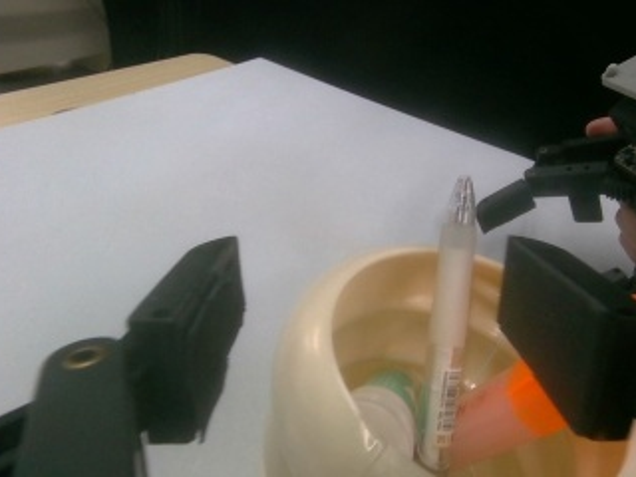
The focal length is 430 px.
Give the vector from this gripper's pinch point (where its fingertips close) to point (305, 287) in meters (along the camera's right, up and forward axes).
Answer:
(-0.020, -0.022, 0.148)

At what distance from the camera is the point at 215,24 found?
966mm

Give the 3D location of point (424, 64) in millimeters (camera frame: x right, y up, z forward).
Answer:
(173, 282, 693)

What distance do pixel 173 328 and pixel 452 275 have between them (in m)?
0.09

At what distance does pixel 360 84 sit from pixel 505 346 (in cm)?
68.4

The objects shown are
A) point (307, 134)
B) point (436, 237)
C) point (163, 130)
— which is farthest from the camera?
point (307, 134)

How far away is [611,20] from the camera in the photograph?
1.827ft

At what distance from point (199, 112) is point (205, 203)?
149mm

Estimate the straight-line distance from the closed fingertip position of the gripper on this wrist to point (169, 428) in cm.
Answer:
6.1

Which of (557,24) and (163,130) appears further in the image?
(557,24)

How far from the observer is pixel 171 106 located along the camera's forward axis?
0.42 meters

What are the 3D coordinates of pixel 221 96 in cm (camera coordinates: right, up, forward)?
(-10.0, 14.9, 45.4)

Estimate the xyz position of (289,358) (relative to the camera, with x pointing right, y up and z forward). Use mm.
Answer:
(-7, -31, 113)

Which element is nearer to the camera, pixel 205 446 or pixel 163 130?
pixel 205 446

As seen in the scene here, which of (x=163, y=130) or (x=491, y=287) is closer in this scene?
(x=491, y=287)

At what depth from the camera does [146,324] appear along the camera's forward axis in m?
0.07

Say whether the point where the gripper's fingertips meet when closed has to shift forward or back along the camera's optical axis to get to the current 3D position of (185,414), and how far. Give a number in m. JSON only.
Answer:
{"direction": "back", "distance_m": 0.044}

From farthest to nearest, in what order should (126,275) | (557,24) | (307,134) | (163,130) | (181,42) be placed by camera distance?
(181,42), (557,24), (307,134), (163,130), (126,275)

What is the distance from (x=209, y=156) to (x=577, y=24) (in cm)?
54.5

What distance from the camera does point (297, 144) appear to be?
0.40 meters

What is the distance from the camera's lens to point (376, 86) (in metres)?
0.75

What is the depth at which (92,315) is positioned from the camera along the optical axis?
221 mm

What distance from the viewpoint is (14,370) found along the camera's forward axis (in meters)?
0.19

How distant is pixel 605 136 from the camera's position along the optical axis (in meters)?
0.27

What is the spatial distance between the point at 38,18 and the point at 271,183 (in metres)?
1.52

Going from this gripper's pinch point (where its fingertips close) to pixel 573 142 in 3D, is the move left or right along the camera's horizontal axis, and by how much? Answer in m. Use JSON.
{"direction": "right", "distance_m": 0.156}

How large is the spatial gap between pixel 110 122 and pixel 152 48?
45.88 inches
